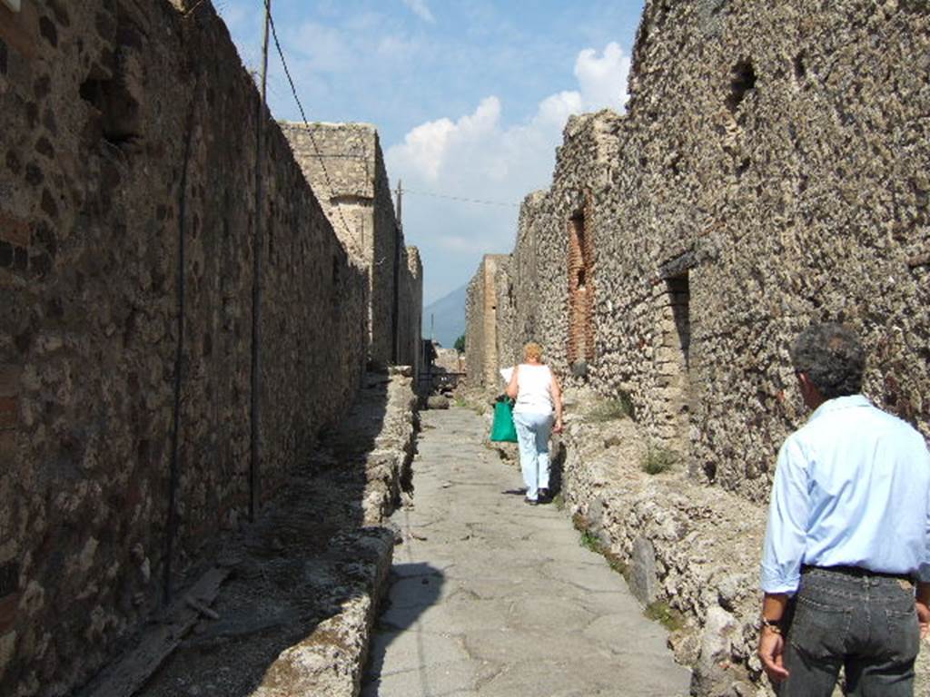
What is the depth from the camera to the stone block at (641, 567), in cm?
478.1
